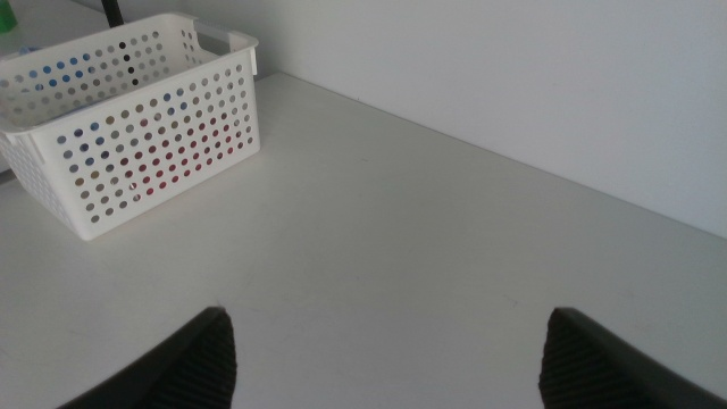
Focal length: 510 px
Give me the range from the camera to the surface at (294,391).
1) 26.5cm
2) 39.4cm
2) 39.4cm
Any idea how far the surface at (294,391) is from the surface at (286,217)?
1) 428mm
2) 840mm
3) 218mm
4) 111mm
3) 218mm
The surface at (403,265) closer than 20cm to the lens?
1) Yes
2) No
2) No
